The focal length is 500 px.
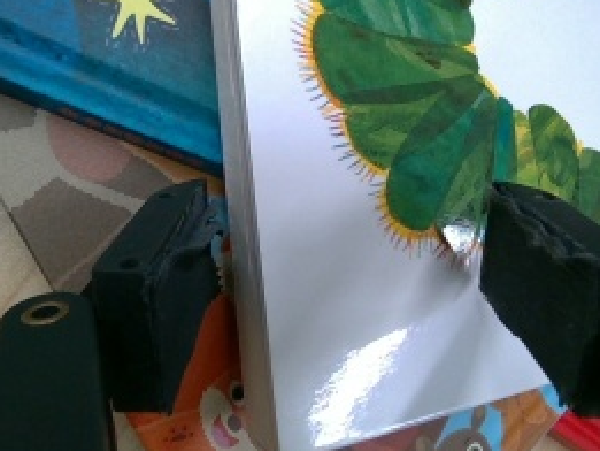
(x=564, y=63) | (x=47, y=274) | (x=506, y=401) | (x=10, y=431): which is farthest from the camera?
(x=506, y=401)

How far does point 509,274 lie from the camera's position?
0.283ft

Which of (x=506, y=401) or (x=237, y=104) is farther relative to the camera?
(x=506, y=401)

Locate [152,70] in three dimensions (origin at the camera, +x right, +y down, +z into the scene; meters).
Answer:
(-0.029, -0.031, 0.098)

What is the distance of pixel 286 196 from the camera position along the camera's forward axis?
81mm

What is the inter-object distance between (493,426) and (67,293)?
0.392ft

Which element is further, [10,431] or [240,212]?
[240,212]

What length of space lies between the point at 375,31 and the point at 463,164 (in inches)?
1.23

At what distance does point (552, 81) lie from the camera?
0.377ft

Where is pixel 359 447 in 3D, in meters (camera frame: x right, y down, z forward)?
(0.014, 0.053, 0.121)

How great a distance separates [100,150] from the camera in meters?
0.100

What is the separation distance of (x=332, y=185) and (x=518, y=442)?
0.348 feet

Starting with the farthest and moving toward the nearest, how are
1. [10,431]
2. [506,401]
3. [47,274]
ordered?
1. [506,401]
2. [47,274]
3. [10,431]

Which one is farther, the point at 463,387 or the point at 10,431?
the point at 463,387

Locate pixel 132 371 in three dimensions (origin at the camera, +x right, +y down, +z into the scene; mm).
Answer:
(-23, 20, 69)

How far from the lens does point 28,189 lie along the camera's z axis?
94 mm

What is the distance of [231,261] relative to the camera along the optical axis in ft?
0.307

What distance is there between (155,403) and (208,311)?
0.107ft

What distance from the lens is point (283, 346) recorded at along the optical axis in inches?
3.22

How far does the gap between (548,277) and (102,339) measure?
0.213ft

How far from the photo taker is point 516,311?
85 mm

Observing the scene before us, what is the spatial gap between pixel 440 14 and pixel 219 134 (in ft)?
0.188

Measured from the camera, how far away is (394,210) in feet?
0.297
